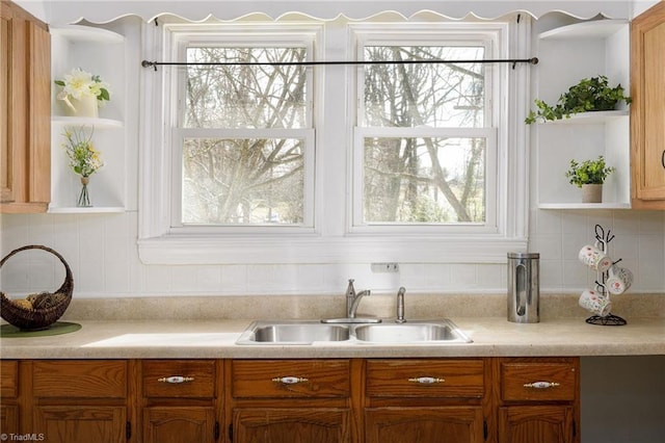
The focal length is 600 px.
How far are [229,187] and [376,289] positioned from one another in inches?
33.8

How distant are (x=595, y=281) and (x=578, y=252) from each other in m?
0.16

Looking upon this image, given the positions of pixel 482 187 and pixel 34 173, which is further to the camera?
pixel 482 187

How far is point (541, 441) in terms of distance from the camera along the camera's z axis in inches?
87.0

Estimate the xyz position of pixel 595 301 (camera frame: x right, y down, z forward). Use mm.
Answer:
(1140, 344, 2605)

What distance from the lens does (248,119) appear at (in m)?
2.91

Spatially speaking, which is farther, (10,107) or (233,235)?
(233,235)

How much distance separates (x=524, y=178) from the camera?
9.22 ft

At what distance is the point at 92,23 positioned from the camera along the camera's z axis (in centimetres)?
276

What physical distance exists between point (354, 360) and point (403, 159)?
110 centimetres

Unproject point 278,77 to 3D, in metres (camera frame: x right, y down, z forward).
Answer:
(-0.26, -0.69, 2.91)

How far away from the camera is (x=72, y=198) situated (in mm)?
2768

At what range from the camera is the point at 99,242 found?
2.79 metres

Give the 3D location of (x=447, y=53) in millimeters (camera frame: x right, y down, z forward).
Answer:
(555, -811, 2908)

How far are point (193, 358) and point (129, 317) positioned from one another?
72 cm

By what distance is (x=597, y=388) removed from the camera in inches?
112

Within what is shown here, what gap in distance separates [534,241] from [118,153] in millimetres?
1981

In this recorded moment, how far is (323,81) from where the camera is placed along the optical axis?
2830mm

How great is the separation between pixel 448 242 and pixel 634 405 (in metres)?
1.17

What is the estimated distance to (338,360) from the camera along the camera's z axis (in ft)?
7.25

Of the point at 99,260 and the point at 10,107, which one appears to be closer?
the point at 10,107
